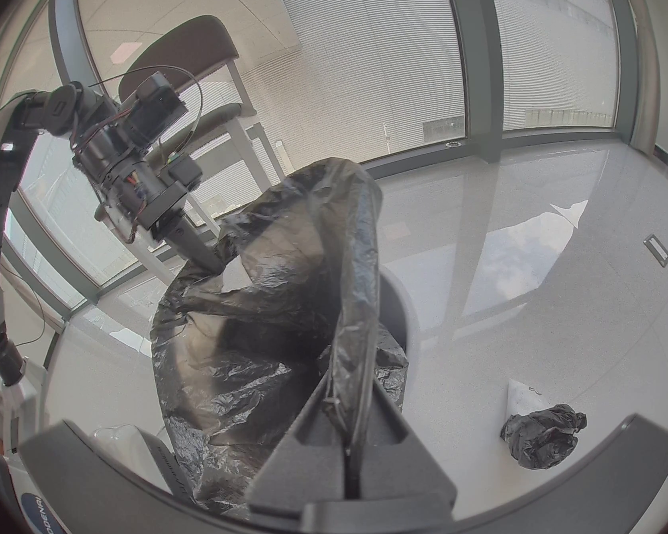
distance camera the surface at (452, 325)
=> Approximately 0.358 metres.
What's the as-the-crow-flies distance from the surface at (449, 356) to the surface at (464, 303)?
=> Approximately 0.117 metres.
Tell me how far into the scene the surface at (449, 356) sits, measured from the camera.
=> Approximately 0.326 metres.
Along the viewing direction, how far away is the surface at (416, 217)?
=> Approximately 0.589 metres.
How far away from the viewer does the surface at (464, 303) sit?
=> Approximately 0.375 metres.
